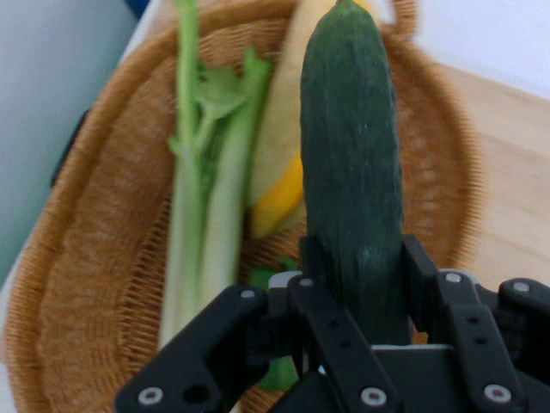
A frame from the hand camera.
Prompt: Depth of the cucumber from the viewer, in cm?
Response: 16.4 centimetres

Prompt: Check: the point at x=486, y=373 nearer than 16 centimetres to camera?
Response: yes

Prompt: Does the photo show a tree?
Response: no

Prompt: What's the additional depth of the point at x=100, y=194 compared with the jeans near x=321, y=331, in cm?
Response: can't see any jeans

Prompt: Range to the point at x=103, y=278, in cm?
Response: 39.7 centimetres

